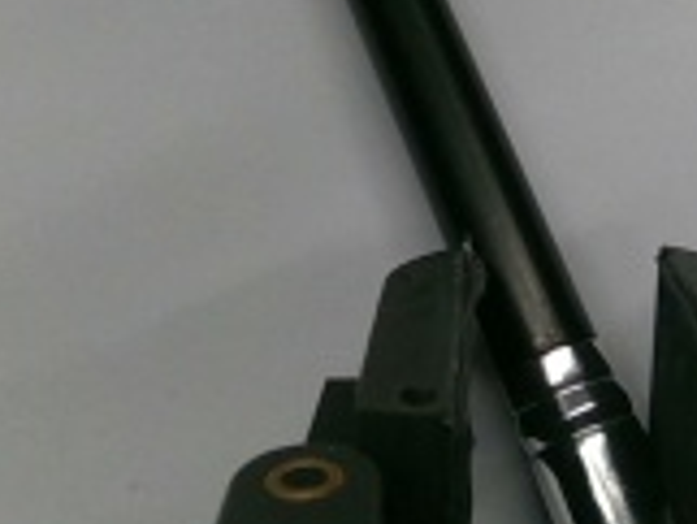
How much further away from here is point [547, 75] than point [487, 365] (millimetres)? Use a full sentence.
The depth gap between point [487, 365] and the farther point [547, 75] is 24 mm.
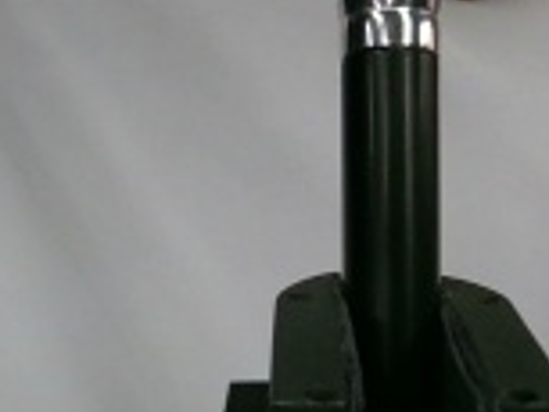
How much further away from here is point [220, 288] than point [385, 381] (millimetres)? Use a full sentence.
The depth gap between point [385, 381] and the farther point [220, 288] is 131 mm.
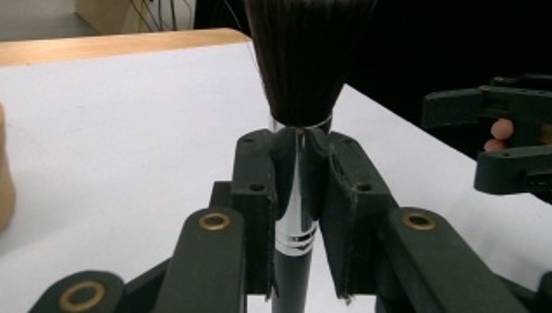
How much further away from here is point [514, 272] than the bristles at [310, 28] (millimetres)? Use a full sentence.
The depth gap between the bristles at [310, 28] and the farther point [514, 272] is 281 mm.
